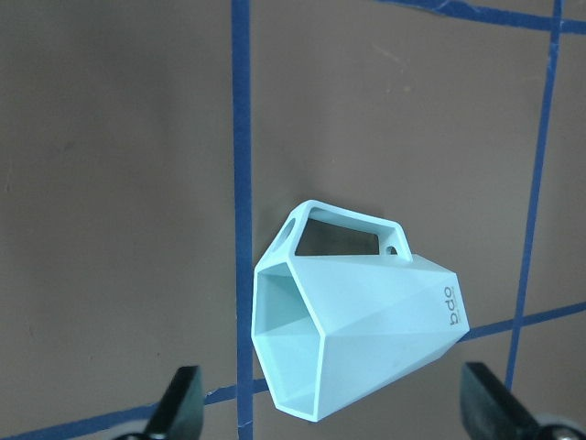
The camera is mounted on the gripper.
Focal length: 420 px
Width-wise, the cup comes in at 11.5 cm.
